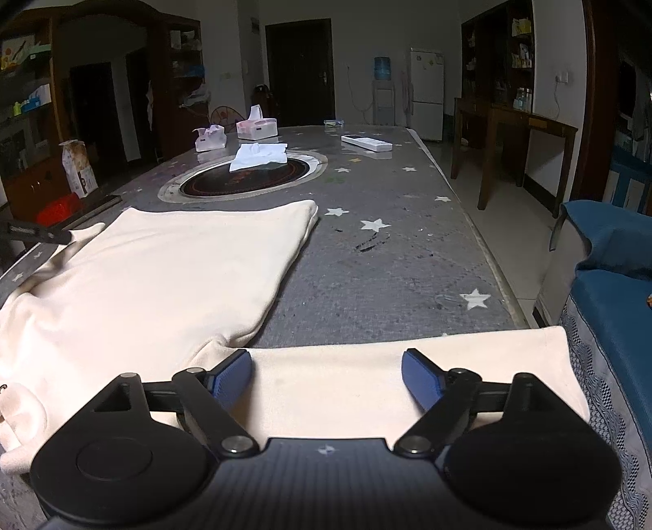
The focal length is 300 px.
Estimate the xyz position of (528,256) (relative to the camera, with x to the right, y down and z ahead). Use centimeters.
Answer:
(116.3, -14.8, 145.7)

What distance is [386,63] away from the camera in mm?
3618

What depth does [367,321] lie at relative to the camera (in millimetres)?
195

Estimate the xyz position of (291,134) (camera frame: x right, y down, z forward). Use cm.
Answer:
(-10.3, -44.2, 82.8)

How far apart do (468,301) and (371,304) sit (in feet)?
0.24

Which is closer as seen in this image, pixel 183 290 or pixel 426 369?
pixel 426 369

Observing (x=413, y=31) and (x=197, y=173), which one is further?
(x=413, y=31)

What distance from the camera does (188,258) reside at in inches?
10.13

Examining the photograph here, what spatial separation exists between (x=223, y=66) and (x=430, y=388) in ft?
14.86

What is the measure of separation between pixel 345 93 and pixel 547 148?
3180 mm

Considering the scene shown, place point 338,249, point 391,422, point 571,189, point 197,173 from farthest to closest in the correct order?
point 571,189
point 197,173
point 338,249
point 391,422

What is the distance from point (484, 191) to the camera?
6.209 ft

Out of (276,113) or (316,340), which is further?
(276,113)

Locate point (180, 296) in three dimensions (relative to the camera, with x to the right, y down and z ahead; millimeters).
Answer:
(-111, 10, 212)

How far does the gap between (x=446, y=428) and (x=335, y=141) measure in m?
0.73

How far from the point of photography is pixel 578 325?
0.68 metres

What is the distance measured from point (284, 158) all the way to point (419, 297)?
1.507 feet

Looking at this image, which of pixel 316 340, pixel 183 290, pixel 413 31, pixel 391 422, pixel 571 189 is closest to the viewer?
pixel 391 422

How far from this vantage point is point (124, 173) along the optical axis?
3.66 metres

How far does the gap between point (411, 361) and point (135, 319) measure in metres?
0.19

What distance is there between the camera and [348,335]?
0.19 m

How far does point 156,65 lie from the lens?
8.381 ft

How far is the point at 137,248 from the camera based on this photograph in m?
0.28
